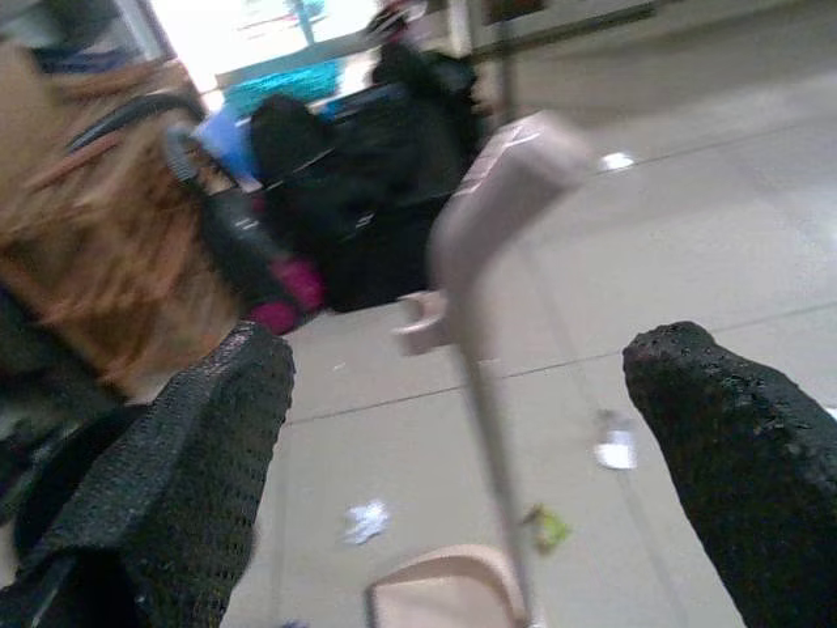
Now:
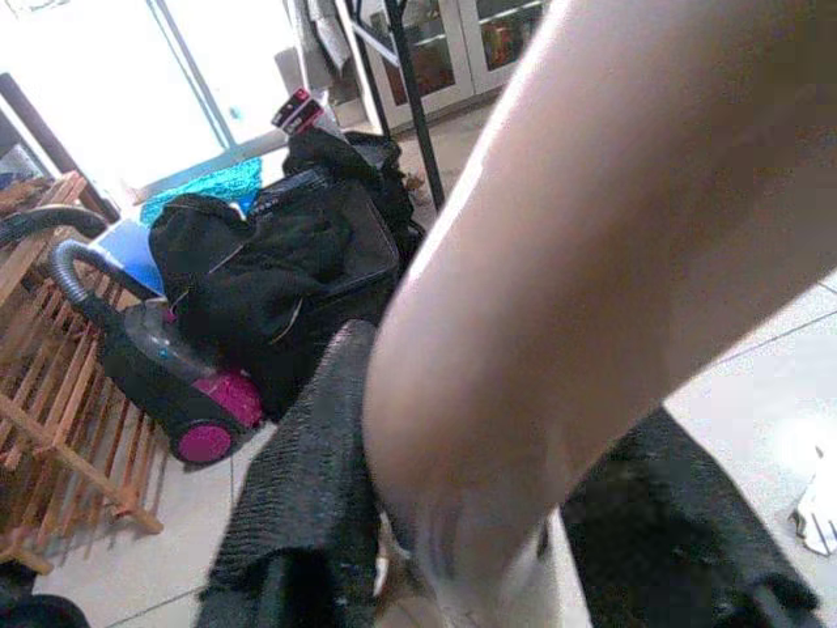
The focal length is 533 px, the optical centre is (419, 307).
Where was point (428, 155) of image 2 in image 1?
[504, 88]
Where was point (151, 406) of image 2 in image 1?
[234, 279]
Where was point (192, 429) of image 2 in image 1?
[264, 304]
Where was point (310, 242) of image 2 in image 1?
[386, 157]
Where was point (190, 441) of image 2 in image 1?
[261, 314]
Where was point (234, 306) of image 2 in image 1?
[315, 205]
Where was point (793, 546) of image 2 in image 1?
hidden
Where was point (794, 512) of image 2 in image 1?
hidden
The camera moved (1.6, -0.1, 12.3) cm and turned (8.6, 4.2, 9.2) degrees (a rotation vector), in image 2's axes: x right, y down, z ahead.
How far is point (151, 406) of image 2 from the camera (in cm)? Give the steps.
Same point in image 1: (234, 279)
Lens distortion: small
With the camera's turn undone = (234, 279) rotated by (-8.6, -4.2, -9.2) degrees = (192, 394)
Parallax in x = 192 − 151 = 41 px
Pixels from centre = 192 − 419 = -227 px
Depth = (focal length × move right − pixels from centre × move ahead) ÷ parallax = (533 × 1.6 − (-227) × 12.3) ÷ 41 = (852.8 − (-2792.1)) ÷ 41 = 3644.9 ÷ 41 = 88.9 cm
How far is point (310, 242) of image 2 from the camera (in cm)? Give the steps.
Same point in image 1: (386, 157)
Lens distortion: small
With the camera's turn undone = (386, 157) rotated by (-8.6, -4.2, -9.2) degrees = (331, 249)
Parallax in x = 331 − 310 = 21 px
Pixels from centre = 331 − 419 = -88 px
Depth = (focal length × move right − pixels from centre × move ahead) ÷ parallax = (533 × 1.6 − (-88) × 12.3) ÷ 21 = (852.8 − (-1082.4)) ÷ 21 = 1935.2 ÷ 21 = 92.2 cm
